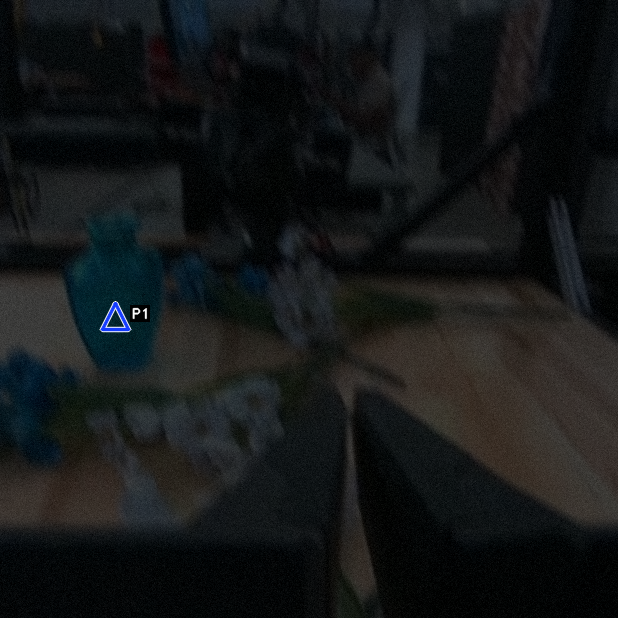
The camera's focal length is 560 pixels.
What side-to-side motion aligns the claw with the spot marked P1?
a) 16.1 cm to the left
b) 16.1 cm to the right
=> a
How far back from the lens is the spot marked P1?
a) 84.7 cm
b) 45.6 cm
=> b
